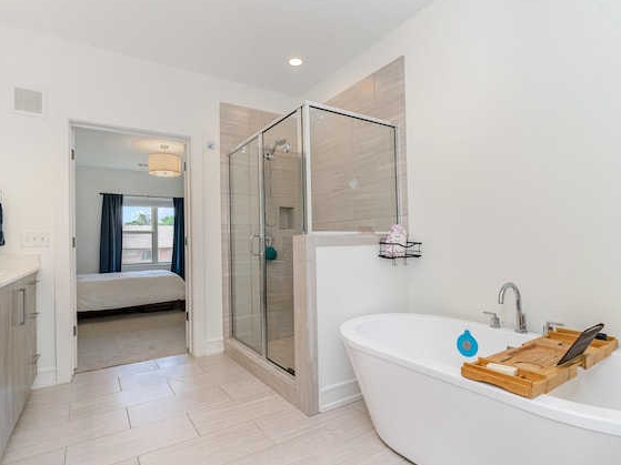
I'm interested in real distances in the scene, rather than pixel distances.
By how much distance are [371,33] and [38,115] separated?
8.82 feet

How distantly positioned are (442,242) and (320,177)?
974 millimetres

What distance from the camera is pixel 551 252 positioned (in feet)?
6.09

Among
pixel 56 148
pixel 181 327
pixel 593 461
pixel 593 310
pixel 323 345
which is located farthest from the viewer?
pixel 181 327

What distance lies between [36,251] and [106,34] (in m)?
1.77

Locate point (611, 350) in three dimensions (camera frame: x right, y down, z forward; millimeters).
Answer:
(1322, 517, 1521)

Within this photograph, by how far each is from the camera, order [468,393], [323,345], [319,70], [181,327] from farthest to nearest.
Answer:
[181,327] > [319,70] > [323,345] > [468,393]

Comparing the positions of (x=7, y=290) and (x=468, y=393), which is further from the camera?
(x=7, y=290)

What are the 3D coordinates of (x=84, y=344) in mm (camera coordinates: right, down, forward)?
(-2393, 1189, 3642)

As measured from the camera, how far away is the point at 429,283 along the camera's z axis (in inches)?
98.7

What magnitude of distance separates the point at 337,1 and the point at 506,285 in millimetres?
2147

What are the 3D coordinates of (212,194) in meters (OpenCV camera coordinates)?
(-0.97, -0.37, 3.39)

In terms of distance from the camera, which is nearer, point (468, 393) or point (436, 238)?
point (468, 393)

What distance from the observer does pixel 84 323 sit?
15.1 feet

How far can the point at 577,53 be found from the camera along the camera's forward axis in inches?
68.6

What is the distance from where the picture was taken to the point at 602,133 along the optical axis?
1.65 meters

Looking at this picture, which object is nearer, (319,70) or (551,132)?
(551,132)

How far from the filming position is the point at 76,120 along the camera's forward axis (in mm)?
2775

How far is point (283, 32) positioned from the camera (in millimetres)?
2723

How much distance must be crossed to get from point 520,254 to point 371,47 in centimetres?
209

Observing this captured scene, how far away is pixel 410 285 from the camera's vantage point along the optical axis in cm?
264

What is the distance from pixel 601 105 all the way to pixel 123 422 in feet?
10.2

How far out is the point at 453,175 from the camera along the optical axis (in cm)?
232
